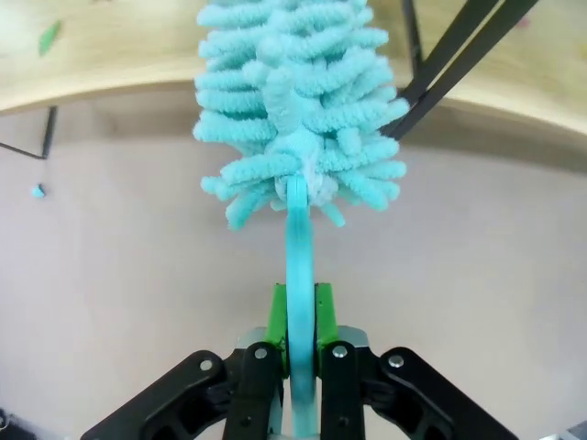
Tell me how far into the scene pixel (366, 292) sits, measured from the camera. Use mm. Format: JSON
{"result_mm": 334}

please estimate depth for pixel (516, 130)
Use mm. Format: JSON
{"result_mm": 341}

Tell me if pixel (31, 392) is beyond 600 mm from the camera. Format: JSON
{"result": false}

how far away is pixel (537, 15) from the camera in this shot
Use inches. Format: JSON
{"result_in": 7}

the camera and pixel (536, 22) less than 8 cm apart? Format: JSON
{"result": false}

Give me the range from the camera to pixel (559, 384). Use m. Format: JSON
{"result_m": 0.33}

